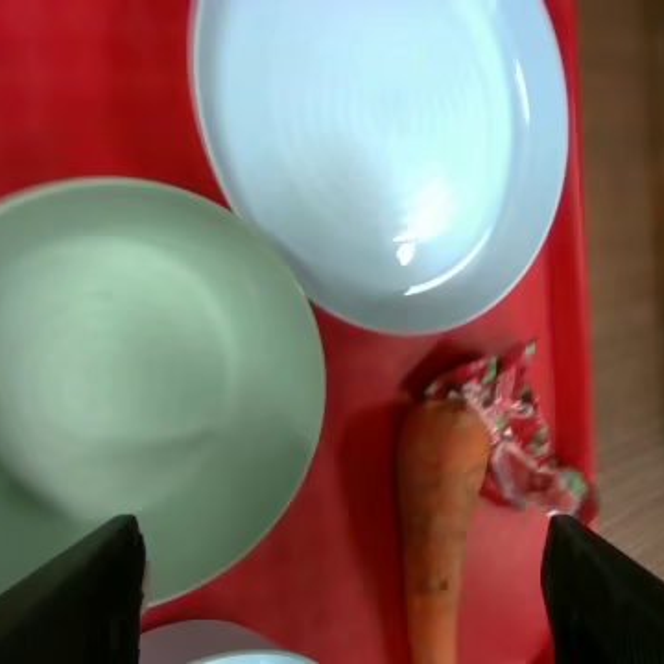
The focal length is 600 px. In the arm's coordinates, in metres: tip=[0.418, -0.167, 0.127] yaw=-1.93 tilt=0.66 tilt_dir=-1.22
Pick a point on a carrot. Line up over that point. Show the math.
Carrot: pixel (436, 519)
Spot straight below the gripper: (151, 413)
Gap right in the image ≈ 0.111 m
Gap up in the image ≈ -0.050 m
Image right, in the arm's axes = (cos(yaw), sin(yaw)) = (cos(-1.93), sin(-1.93)) = (-0.352, -0.936)
Image up, in the arm's axes = (-sin(yaw), cos(yaw)) = (0.936, -0.352)
Move = gap right × image right + gap up × image up = 0.111 × (-0.352, -0.936) + (-0.050) × (0.936, -0.352) = (-0.086, -0.086) m
New position = tip + move = (0.418, -0.167) + (-0.086, -0.086) = (0.332, -0.253) m
Distance to move = √((-0.086)² + (-0.086)²) = 0.122 m
Lined up before moving (within 0.02 m)? 0.122 ≥ 0.02, so no
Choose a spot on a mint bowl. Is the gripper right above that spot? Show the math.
Mint bowl: pixel (91, 388)
Spot straight below the gripper: (151, 413)
Gap right in the image ≈ -0.020 m
Gap up in the image ≈ 0.010 m
Image right, in the arm's axes = (cos(yaw), sin(yaw)) = (cos(-1.93), sin(-1.93)) = (-0.352, -0.936)
Image up, in the arm's axes = (-sin(yaw), cos(yaw)) = (0.936, -0.352)
Move = gap right × image right + gap up × image up = -0.020 × (-0.352, -0.936) + 0.010 × (0.936, -0.352) = (0.016, 0.015) m
New position = tip + move = (0.418, -0.167) + (0.016, 0.015) = (0.434, -0.152) m
Distance to move = √(0.016² + 0.015²) = 0.022 m
Lined up (within 0.02 m)? 0.022 ≥ 0.02, so no
